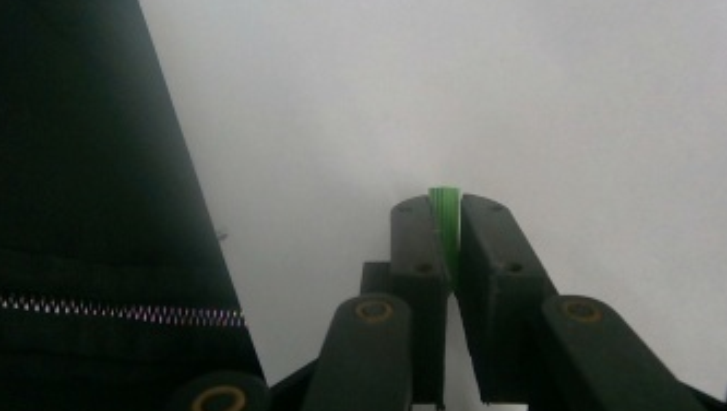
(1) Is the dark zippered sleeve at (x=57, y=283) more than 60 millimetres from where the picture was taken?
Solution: Yes
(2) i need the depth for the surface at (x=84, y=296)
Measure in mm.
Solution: 145
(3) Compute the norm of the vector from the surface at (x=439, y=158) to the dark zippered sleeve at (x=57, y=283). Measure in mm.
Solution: 118
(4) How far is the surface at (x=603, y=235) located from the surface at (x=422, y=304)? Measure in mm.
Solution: 68
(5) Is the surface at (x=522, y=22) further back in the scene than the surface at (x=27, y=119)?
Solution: No
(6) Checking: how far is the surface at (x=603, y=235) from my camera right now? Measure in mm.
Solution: 120
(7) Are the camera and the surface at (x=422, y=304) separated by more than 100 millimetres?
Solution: No
